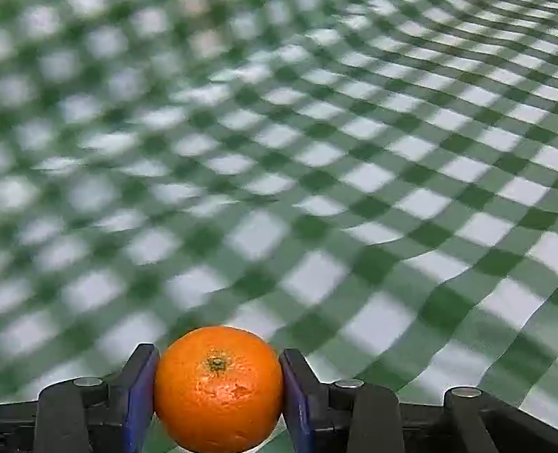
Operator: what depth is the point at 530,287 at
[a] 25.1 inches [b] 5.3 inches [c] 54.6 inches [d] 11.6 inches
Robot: [d] 11.6 inches
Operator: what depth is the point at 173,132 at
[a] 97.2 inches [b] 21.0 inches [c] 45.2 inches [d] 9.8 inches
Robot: [b] 21.0 inches
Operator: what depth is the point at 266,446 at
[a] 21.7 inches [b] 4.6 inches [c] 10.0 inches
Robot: [c] 10.0 inches
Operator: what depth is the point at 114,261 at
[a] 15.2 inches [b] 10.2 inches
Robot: [a] 15.2 inches
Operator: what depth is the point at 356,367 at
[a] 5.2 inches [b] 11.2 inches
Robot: [b] 11.2 inches
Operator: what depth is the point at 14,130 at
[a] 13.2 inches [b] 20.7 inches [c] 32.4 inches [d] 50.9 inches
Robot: [b] 20.7 inches
